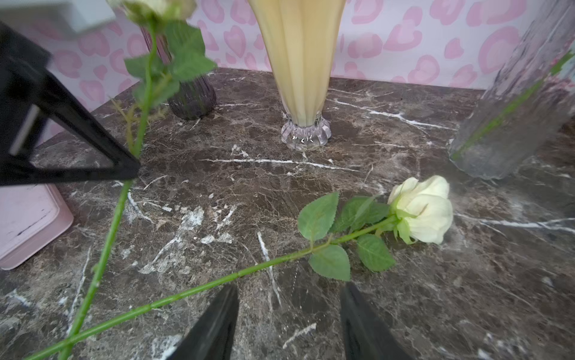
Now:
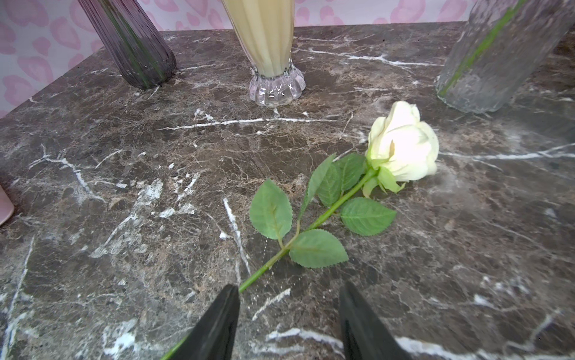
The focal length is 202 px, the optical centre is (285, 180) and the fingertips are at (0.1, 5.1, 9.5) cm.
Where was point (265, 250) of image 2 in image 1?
[294, 285]
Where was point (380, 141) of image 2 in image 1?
[411, 198]
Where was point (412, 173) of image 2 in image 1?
[423, 235]
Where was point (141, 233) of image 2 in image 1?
[185, 256]
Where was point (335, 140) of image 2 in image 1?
[357, 189]
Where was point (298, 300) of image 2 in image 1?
[323, 335]
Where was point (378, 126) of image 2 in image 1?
[409, 186]
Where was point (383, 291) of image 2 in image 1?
[397, 335]
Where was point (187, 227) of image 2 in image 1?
[225, 255]
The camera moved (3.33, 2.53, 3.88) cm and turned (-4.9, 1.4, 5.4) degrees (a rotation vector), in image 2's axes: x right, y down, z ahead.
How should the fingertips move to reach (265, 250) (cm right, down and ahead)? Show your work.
Same point in image 1: (294, 285)
Lens distortion: small
Corrected for the turn = (294, 285) rotated by (4.9, -1.4, -5.4) degrees = (297, 263)
Shift in x = 297 − 265 = 32 px
Pixels from centre = 297 − 285 = 12 px
Depth = (focal length × move right − pixels from centre × move ahead) / shift = (202 × 3.33 − 12 × 3.88) / 32 = (672.66 − 46.56) / 32 = 626.1 / 32 = 19.6 cm
Right of the camera ≈ -1.9 cm
Down from the camera ≈ 6.3 cm
From the fingertips = (right, down, depth) − fingertips = (-1.9, 6.3, 19.6) − (0.1, 5.1, 9.5) = (-2.0, 1.2, 10.1) cm
Would closing now pinch that exact spot? no
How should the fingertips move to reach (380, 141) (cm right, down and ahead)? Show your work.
Same point in image 1: (411, 198)
Lens distortion: small, but non-square pixels can throw off triangulation
Estimated depth ≈ 19.3 cm
Right of the camera ≈ 9.1 cm
Down from the camera ≈ -3.5 cm
From the fingertips = (right, down, depth) − fingertips = (9.1, -3.5, 19.3) − (0.1, 5.1, 9.5) = (9.0, -8.6, 9.8) cm
Would closing now pinch that exact spot? no
